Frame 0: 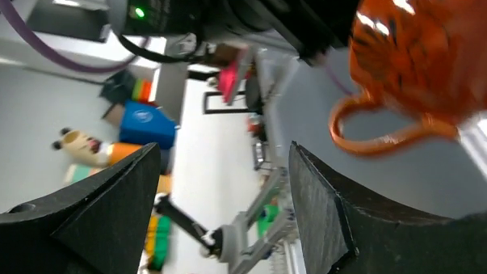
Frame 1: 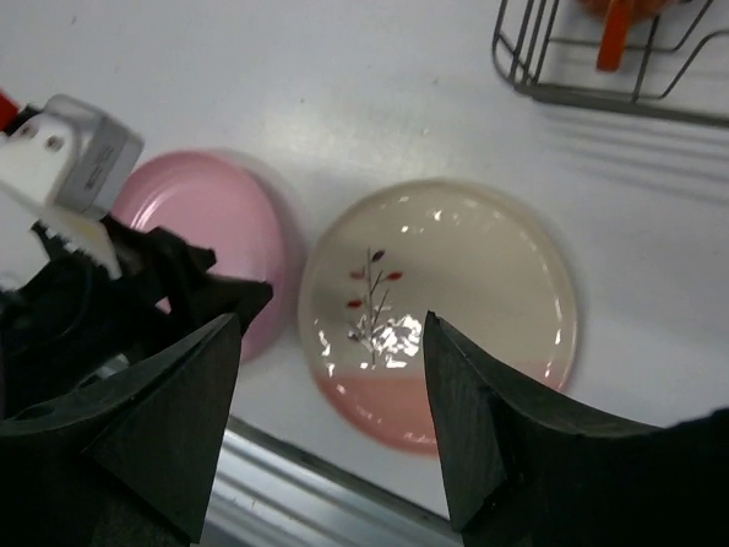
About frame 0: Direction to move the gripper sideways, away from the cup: left.
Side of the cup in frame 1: right.
